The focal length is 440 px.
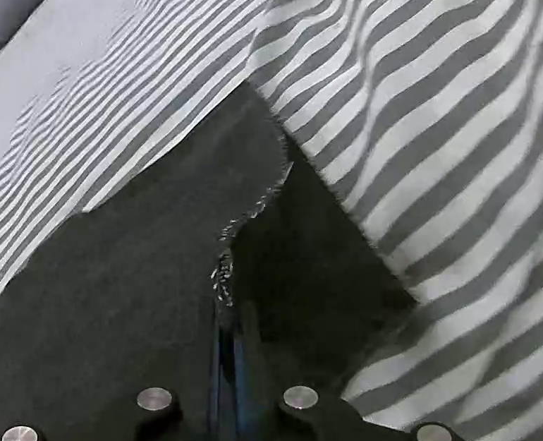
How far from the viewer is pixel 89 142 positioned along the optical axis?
0.321m

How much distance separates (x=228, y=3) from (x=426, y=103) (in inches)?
8.18

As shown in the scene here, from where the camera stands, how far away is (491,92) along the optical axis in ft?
0.553

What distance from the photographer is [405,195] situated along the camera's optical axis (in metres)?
0.172

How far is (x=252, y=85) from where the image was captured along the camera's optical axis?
245 mm

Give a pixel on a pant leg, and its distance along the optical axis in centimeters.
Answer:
(252, 202), 20.1 centimeters

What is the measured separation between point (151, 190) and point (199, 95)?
0.238 ft

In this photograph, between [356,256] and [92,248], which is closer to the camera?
[356,256]

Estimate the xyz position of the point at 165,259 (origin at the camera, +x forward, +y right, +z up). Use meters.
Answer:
(0.207, -0.052, -0.019)

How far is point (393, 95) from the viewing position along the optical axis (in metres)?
0.195

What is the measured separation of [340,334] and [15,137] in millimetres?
452

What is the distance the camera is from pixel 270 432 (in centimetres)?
7.7

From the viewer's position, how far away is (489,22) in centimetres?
18.1

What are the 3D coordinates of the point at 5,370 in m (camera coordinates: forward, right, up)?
(0.239, -0.175, -0.104)

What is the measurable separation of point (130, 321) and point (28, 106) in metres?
0.409

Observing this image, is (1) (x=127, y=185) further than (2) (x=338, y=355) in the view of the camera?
Yes

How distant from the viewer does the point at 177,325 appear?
0.615ft
